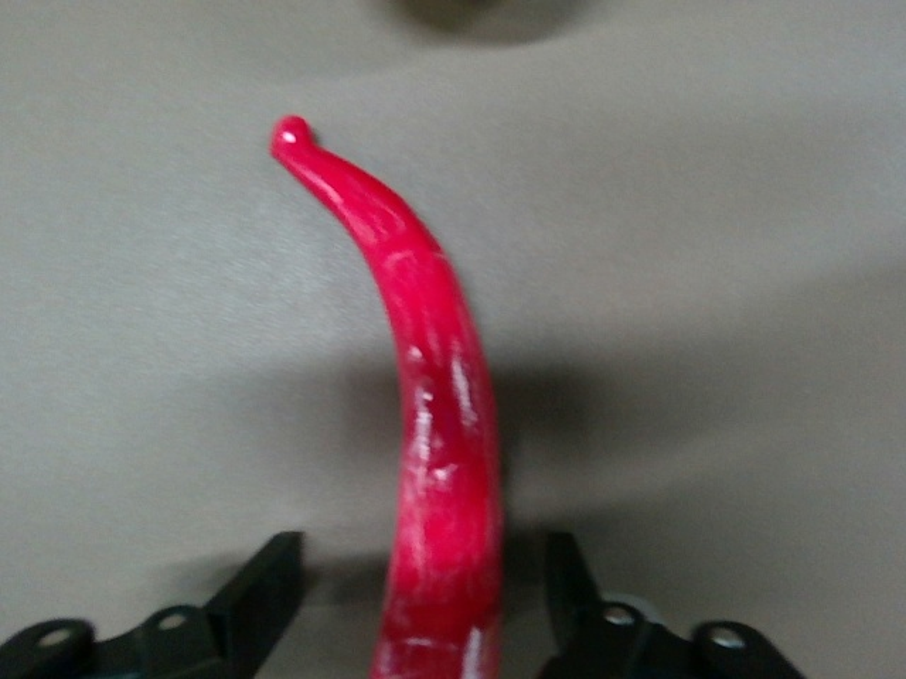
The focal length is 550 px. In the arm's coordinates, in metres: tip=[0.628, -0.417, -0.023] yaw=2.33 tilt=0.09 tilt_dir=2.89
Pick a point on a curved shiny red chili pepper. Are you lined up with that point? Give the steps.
Curved shiny red chili pepper: at (442, 604)
Going straight down, the gripper lands at: (423, 552)
Error right in the image ≈ 0.004 m
Error up in the image ≈ 0.006 m, after correcting for the viewing angle (in raw pixels, the point is below the landing spot)
Image right, in the arm's axes = (cos(yaw), sin(yaw)) = (cos(2.33), sin(2.33)) = (-0.688, 0.725)
Image up, in the arm's axes = (-sin(yaw), cos(yaw)) = (-0.725, -0.688)
Move = error right * image right + error up * image up = 0.004 * (-0.688, 0.725) + 0.006 * (-0.725, -0.688) = (-0.007, -0.001) m
Target = tip + move = (0.628, -0.417) + (-0.007, -0.001) = (0.621, -0.418) m
Length of the move = sqrt((-0.007)^2 + (-0.001)^2) = 0.007 m
Lined up (within 0.02 m)? 0.007 < 0.02, so yes
